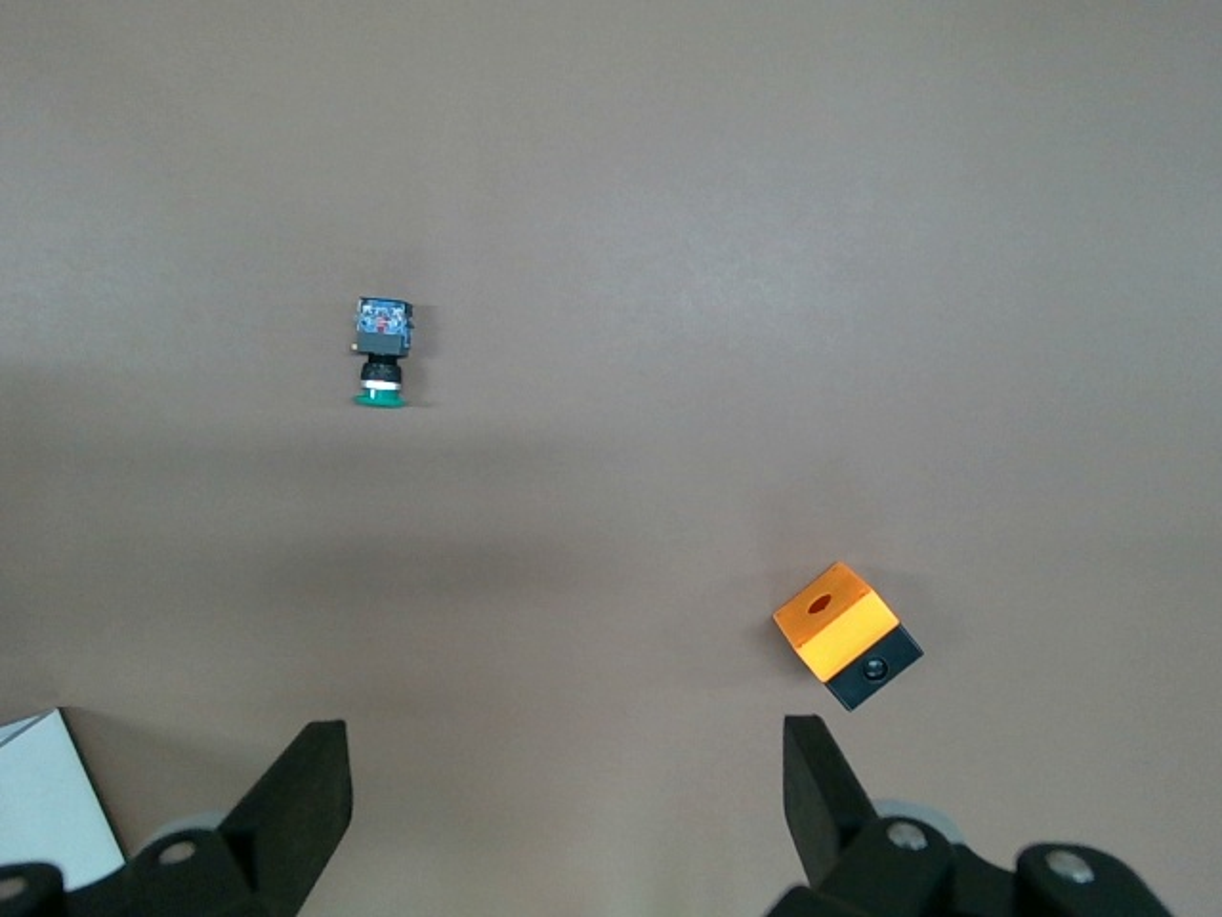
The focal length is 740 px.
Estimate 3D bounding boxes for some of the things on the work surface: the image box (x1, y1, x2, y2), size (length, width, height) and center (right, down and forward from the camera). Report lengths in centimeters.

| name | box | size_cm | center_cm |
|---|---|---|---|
| orange and black block | [773, 562, 922, 711] | [7.4, 7.1, 7.6] | [17.7, 13.1, 56.8] |

